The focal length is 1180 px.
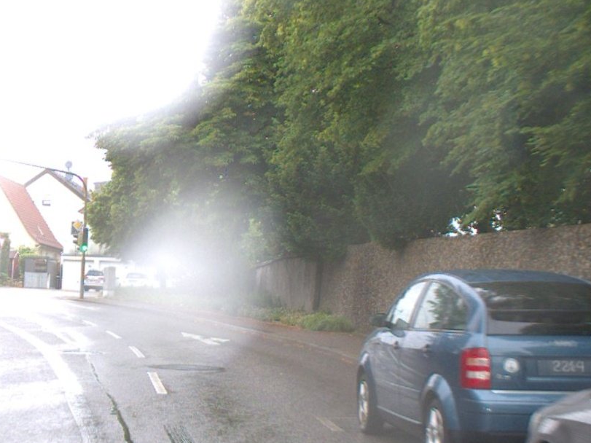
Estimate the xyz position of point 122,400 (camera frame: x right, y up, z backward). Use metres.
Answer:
(-1.96, -1.94, -13.24)

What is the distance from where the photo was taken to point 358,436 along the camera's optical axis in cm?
1112

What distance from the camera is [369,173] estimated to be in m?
27.2

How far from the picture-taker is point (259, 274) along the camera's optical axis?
54450 mm

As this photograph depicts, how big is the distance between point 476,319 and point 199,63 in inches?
1119

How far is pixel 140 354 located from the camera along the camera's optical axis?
67.1 feet

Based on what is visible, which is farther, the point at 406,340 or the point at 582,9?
the point at 582,9

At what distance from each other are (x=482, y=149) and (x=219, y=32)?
1868cm

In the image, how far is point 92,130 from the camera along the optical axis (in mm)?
42058

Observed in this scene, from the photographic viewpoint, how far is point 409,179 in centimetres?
2660

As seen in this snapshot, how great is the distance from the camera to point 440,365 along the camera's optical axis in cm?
897

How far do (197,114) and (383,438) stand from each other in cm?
2938

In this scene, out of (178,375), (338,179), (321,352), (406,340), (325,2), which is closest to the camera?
(406,340)

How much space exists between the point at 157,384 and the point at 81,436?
4.96 m

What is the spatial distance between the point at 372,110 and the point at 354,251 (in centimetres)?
877

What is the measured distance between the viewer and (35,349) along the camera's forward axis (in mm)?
20940

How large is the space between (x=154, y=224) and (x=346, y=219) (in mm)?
23819

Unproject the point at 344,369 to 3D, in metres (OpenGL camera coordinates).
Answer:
(0.78, -2.25, -18.97)

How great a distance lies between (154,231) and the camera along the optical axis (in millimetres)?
55269

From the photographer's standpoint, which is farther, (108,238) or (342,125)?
(108,238)

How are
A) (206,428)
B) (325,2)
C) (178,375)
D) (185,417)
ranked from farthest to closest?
(325,2)
(178,375)
(185,417)
(206,428)

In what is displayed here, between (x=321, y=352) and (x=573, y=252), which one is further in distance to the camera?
(x=321, y=352)

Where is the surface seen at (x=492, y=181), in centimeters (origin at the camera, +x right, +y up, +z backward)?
(307, 58, -1899)
